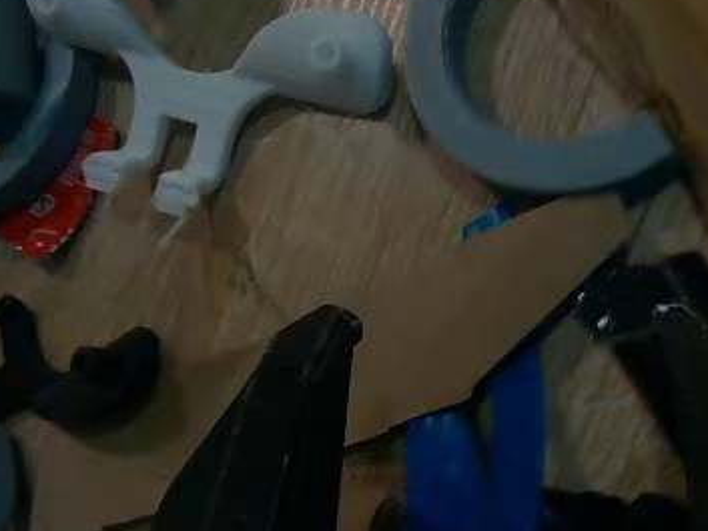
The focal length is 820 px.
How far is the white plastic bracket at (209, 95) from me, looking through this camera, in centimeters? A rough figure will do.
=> 18
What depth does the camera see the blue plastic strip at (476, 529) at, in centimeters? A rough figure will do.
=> 12
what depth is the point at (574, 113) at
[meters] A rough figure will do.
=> 0.14
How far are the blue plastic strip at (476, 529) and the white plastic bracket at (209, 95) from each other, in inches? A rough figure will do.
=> 4
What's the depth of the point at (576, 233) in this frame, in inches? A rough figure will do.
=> 5
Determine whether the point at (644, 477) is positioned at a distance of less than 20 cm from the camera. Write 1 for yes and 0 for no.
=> 1
